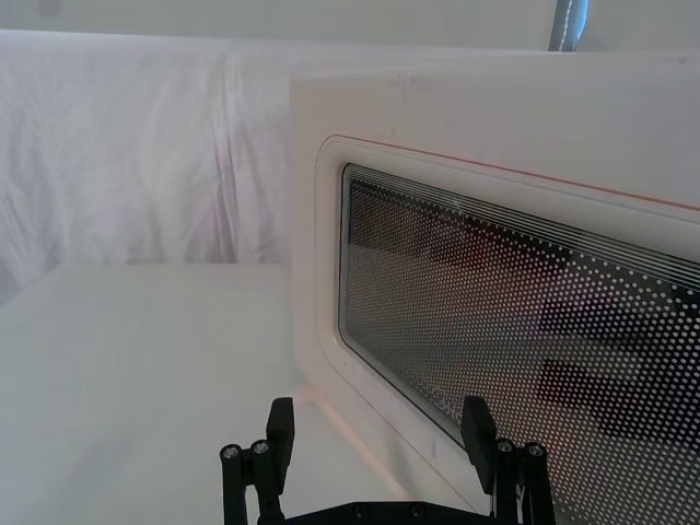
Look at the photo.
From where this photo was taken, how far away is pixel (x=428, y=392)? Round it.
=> 24 cm
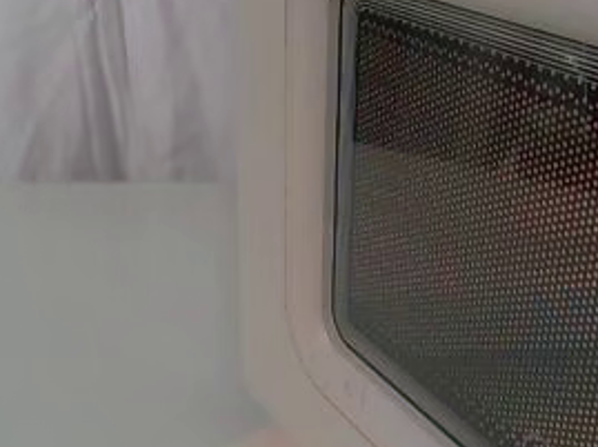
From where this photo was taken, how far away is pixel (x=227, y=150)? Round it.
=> 71 cm
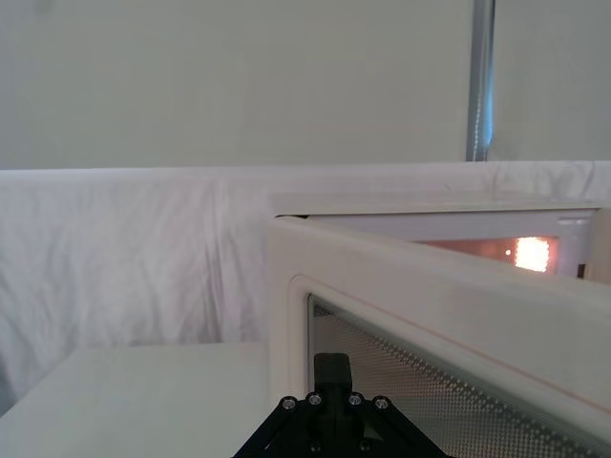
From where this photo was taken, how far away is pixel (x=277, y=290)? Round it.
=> 34 cm
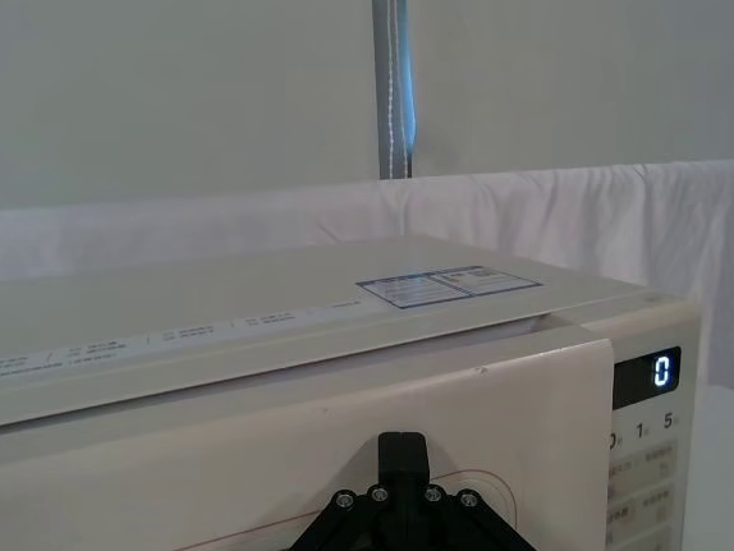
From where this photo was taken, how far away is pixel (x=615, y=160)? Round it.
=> 97 cm
